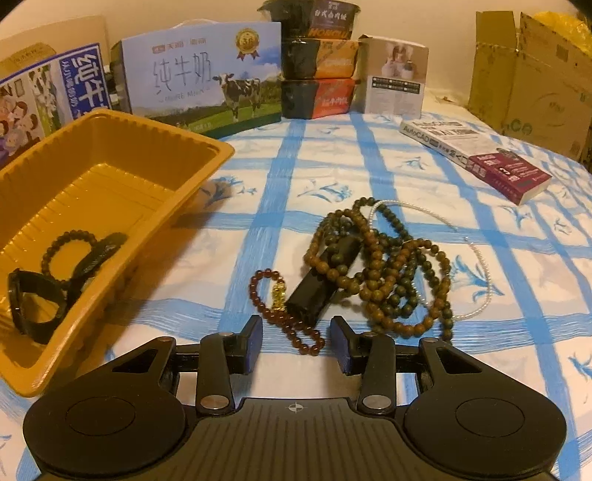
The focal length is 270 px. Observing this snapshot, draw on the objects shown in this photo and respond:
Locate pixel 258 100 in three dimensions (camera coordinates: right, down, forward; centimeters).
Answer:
(-6.4, -26.6, 41.9)

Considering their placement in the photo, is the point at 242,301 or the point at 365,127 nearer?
the point at 242,301

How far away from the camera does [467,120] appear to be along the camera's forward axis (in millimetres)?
618

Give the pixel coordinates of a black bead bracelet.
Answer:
(68, 246)

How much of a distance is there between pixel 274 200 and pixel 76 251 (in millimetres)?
198

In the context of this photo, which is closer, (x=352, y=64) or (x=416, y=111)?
(x=352, y=64)

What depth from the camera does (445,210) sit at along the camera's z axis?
0.849 feet

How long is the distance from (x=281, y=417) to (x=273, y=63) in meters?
0.502

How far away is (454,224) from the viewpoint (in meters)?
0.242

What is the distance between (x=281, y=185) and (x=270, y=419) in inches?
10.36

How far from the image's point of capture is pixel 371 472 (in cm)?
3.6

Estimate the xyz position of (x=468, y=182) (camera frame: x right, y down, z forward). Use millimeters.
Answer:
(233, -98, 310)

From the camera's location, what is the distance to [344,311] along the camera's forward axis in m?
0.174

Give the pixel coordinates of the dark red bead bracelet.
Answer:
[275, 307]

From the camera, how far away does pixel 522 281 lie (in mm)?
184

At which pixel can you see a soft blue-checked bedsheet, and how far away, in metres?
[370,166], 0.327 metres

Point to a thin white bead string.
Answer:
(488, 275)

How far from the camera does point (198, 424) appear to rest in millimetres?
48

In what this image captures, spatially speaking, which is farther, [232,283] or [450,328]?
[232,283]

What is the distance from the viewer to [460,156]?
34.8cm

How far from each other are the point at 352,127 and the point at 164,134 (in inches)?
12.79
